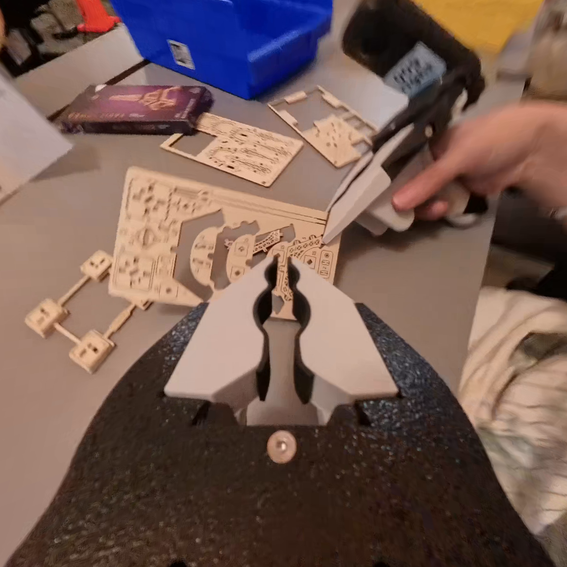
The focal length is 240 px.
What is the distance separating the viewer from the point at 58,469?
161mm

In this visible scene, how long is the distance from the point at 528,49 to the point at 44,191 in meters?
0.781

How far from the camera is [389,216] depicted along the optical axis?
191 mm

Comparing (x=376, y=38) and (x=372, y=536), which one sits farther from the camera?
(x=376, y=38)

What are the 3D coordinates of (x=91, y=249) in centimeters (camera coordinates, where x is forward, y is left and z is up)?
(24.3, 19.5, 3.4)

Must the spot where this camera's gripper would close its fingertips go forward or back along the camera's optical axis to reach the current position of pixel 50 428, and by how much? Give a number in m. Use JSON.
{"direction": "forward", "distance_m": 0.019}

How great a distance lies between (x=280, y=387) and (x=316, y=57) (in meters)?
0.533

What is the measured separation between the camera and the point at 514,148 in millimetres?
175

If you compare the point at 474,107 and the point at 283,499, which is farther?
the point at 474,107

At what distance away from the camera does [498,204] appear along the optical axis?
0.878 ft

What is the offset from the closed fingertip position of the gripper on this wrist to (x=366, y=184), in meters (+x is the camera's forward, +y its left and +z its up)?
(0.022, -0.061, 0.058)

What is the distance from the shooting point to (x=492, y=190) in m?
0.205

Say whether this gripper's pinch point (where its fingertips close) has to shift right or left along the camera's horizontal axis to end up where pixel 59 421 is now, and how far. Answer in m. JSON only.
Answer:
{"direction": "left", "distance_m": 0.164}

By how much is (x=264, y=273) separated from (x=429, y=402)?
81mm

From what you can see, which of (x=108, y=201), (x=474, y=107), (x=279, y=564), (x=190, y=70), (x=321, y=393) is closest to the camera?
(x=279, y=564)

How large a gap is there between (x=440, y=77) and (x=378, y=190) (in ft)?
0.378

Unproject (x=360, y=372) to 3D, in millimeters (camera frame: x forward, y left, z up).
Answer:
(69, -23, -26)

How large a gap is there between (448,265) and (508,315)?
9.5 centimetres

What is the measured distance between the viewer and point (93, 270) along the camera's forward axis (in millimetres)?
224

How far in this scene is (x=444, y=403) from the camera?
0.062m

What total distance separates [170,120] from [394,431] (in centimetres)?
39.4

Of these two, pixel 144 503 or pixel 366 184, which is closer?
pixel 144 503

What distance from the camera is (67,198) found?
0.909ft

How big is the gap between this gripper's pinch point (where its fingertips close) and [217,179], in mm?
187

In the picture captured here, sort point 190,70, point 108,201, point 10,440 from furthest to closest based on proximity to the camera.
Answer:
point 190,70 → point 108,201 → point 10,440

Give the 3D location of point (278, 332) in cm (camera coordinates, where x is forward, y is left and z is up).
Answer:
(19.8, 0.4, -4.1)

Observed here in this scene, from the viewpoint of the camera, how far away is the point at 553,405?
6.28 inches
